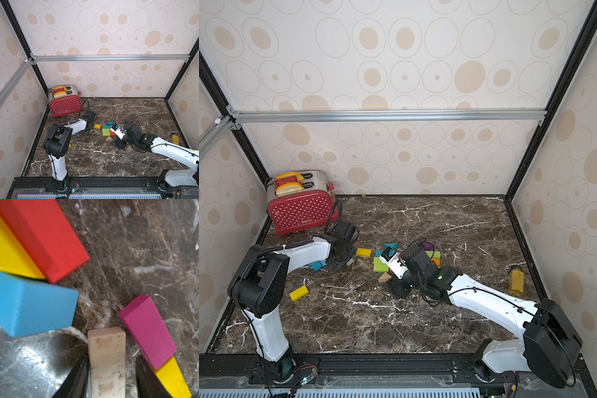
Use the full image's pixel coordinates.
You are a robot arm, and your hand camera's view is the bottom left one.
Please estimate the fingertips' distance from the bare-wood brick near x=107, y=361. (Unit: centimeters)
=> ~0.9 cm.
